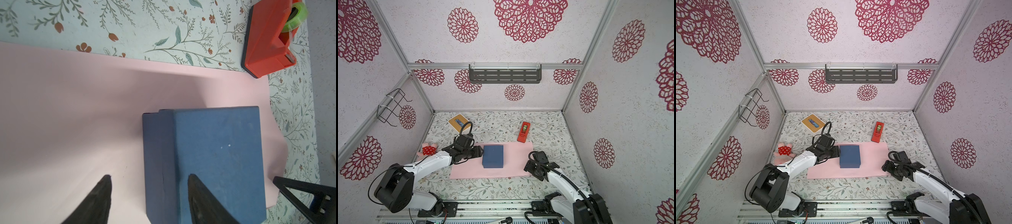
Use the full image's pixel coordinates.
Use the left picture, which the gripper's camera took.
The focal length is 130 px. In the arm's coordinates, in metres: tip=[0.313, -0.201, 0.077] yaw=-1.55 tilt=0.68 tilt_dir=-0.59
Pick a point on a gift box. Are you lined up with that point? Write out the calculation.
Gift box: pixel (216, 149)
Where the gripper would land if lowered vertically: (130, 156)
Error right in the image ≈ 0.070 m
Error up in the image ≈ 0.014 m
Image right, in the arm's axes = (cos(yaw), sin(yaw)) = (cos(-1.55), sin(-1.55)) = (0.021, -1.000)
Image up, in the arm's axes = (-sin(yaw), cos(yaw)) = (1.000, 0.021)
Move = error right * image right + error up * image up = 0.070 * (0.021, -1.000) + 0.014 * (1.000, 0.021) = (0.015, -0.070) m
New position = tip + move = (0.313, -0.201) + (0.015, -0.070) = (0.328, -0.271) m
Length of the move = sqrt(0.015^2 + (-0.070)^2) = 0.072 m
Lined up (within 0.02 m)? 0.072 >= 0.02, so no
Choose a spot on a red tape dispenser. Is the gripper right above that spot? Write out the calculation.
Red tape dispenser: pixel (269, 39)
Where the gripper would land if lowered vertically: (130, 156)
Error right in the image ≈ 0.255 m
Error up in the image ≈ 0.183 m
Image right, in the arm's axes = (cos(yaw), sin(yaw)) = (cos(-1.55), sin(-1.55)) = (0.021, -1.000)
Image up, in the arm's axes = (-sin(yaw), cos(yaw)) = (1.000, 0.021)
Move = error right * image right + error up * image up = 0.255 * (0.021, -1.000) + 0.183 * (1.000, 0.021) = (0.188, -0.251) m
New position = tip + move = (0.313, -0.201) + (0.188, -0.251) = (0.501, -0.452) m
Length of the move = sqrt(0.188^2 + (-0.251)^2) = 0.314 m
Lined up (within 0.02 m)? 0.314 >= 0.02, so no
